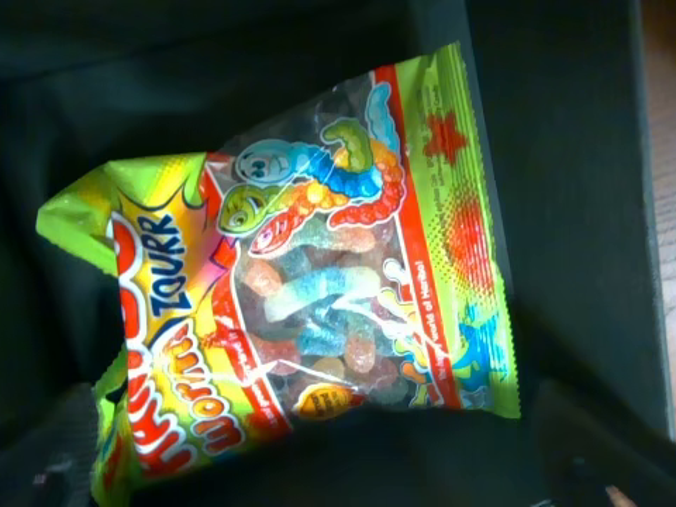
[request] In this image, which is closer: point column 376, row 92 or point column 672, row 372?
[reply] Point column 376, row 92.
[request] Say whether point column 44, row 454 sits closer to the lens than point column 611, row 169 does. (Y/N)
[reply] Y.
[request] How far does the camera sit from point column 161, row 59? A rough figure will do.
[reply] 167 mm.
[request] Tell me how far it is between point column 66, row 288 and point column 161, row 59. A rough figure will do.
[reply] 95 mm.
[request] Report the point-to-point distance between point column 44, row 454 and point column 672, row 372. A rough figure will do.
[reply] 299 mm.
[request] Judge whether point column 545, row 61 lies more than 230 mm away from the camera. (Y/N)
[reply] N.
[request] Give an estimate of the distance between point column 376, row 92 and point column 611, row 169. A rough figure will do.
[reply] 82 mm.
